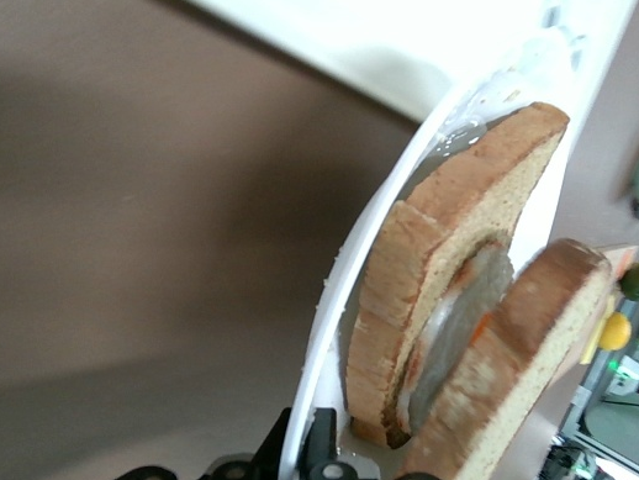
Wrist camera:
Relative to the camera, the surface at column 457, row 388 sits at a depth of 0.15 m.
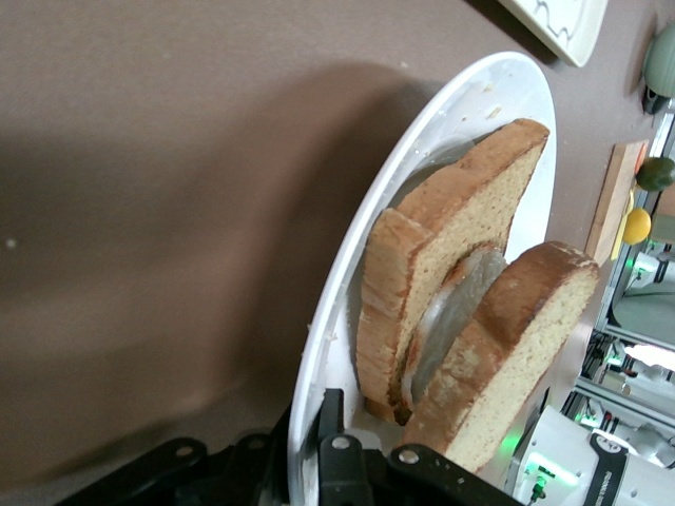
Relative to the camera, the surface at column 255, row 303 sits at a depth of 0.13 m.
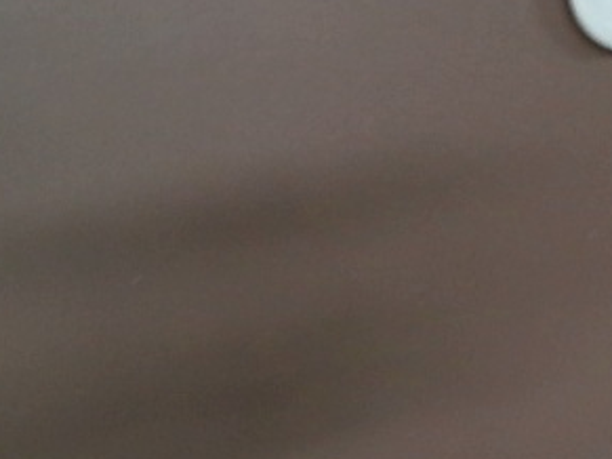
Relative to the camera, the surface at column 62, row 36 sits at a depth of 0.37 m.
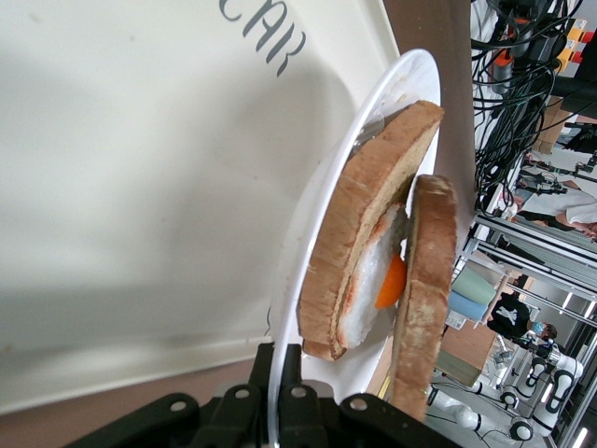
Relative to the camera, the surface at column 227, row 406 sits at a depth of 0.11 m.
